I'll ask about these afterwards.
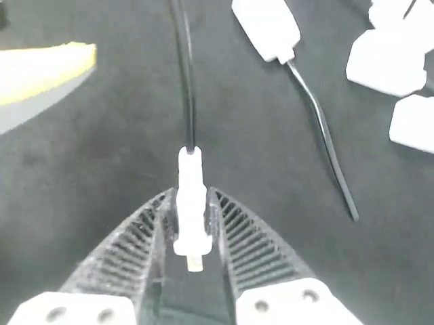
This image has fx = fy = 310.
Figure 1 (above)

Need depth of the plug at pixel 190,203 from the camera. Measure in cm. 12.6 cm
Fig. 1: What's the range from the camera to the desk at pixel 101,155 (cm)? 22.5 cm
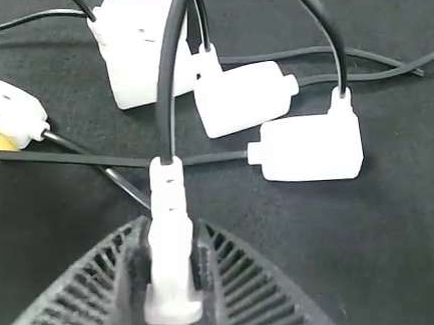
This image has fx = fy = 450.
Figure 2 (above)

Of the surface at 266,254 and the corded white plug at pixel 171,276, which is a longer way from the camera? the surface at 266,254
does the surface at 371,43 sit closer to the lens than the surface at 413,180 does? no
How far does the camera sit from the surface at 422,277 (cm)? 21.4 cm
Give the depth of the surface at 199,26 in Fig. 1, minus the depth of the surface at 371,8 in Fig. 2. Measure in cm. -5.3 cm
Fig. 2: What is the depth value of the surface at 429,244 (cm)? 22.1 cm
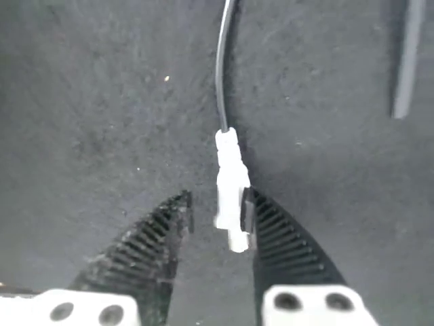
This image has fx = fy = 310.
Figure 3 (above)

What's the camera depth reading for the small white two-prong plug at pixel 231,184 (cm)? 12.5 cm
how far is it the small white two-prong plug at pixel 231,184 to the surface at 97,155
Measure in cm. 6.2 cm
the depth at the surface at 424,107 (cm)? 11.6 cm
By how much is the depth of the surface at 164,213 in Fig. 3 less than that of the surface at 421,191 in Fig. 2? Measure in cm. 11.8 cm
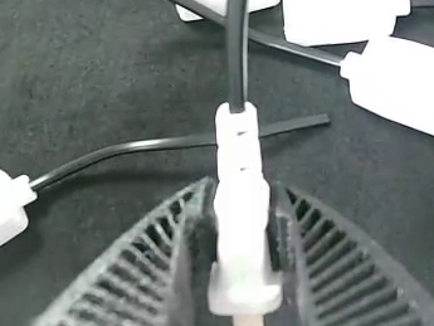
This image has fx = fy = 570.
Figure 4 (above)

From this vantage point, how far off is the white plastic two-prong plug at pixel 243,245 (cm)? 12.3 cm
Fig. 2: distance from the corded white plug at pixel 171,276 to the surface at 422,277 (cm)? 14.4 cm
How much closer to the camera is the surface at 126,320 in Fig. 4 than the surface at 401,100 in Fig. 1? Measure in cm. 14.3 cm
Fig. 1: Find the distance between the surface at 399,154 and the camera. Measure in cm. 23.6 cm
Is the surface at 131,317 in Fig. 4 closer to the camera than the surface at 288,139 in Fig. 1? yes
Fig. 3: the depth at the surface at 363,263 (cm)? 15.9 cm
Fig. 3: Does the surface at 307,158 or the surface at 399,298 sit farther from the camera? the surface at 399,298
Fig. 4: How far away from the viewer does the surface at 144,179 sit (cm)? 24.6 cm
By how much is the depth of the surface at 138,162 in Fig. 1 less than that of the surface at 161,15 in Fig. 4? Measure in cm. 5.2 cm
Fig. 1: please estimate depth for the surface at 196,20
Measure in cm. 24.2 cm
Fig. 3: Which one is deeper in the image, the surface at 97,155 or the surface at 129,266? the surface at 97,155
